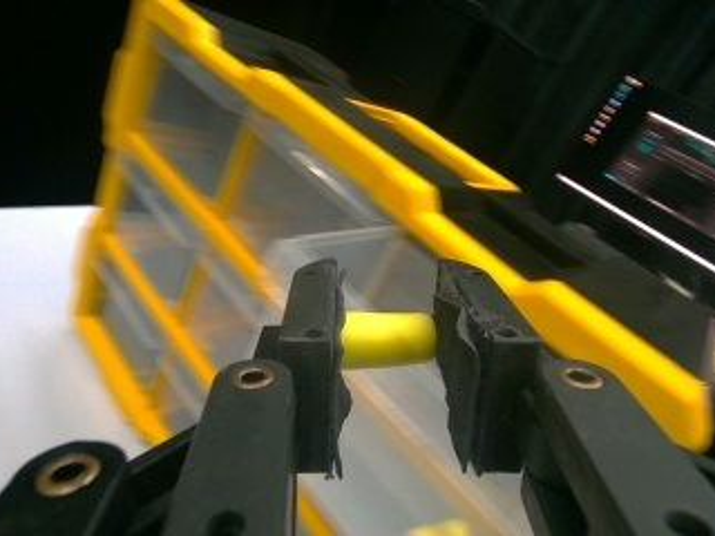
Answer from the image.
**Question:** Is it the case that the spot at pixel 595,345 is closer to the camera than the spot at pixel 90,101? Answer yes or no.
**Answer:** Yes

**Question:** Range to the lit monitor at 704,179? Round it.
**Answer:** It's 134cm away.

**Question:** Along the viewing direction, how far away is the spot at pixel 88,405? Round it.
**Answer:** Maybe 40cm.

